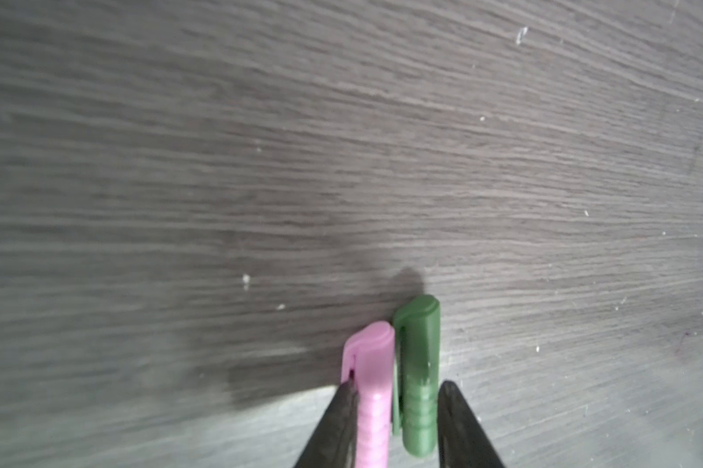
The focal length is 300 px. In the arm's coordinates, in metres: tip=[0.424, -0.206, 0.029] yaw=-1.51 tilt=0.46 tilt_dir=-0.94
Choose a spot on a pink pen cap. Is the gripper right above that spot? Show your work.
Pink pen cap: at (368, 347)
Where the gripper would land: (389, 396)
Gap right in the image ≈ -0.006 m
Gap up in the image ≈ 0.015 m
Image right, in the arm's axes = (cos(yaw), sin(yaw)) = (cos(-1.51), sin(-1.51)) = (0.061, -0.998)
Image up, in the arm's axes = (-sin(yaw), cos(yaw)) = (0.998, 0.061)
Move = gap right · image right + gap up · image up = -0.006 · (0.061, -0.998) + 0.015 · (0.998, 0.061) = (0.015, 0.007) m
Goal = tip + move = (0.424, -0.206) + (0.015, 0.007) = (0.439, -0.199) m
Distance to move = √(0.015² + 0.007²) = 0.017 m
Lined up (within 0.02 m)? 0.017 < 0.02, so yes
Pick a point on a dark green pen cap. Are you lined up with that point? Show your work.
Dark green pen cap: at (418, 316)
Where the gripper would land: (389, 396)
Gap right in the image ≈ 0.011 m
Gap up in the image ≈ 0.023 m
Image right, in the arm's axes = (cos(yaw), sin(yaw)) = (cos(-1.51), sin(-1.51)) = (0.061, -0.998)
Image up, in the arm's axes = (-sin(yaw), cos(yaw)) = (0.998, 0.061)
Move = gap right · image right + gap up · image up = 0.011 · (0.061, -0.998) + 0.023 · (0.998, 0.061) = (0.024, -0.010) m
Goal = tip + move = (0.424, -0.206) + (0.024, -0.010) = (0.448, -0.216) m
Distance to move = √(0.024² + (-0.010)²) = 0.026 m
Lined up (within 0.02 m)? 0.026 ≥ 0.02, so no
